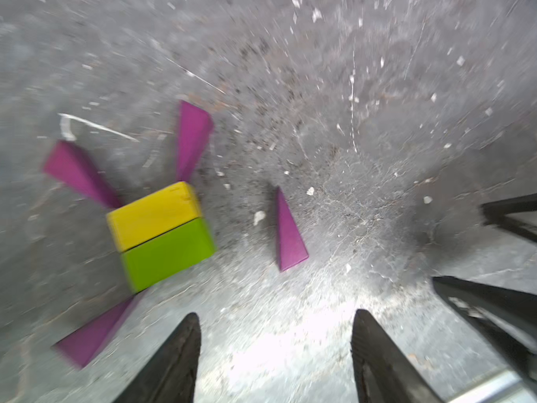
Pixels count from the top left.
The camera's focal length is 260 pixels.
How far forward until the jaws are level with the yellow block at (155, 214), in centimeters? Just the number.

10.6

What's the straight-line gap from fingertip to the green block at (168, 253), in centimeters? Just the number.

13.1

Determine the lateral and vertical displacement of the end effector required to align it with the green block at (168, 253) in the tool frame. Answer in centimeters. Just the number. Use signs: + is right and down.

[-8.1, 4.7]

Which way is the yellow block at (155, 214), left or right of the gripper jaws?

left

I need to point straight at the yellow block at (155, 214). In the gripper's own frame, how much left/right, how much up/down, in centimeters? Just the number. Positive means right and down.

[-9.2, 2.5]

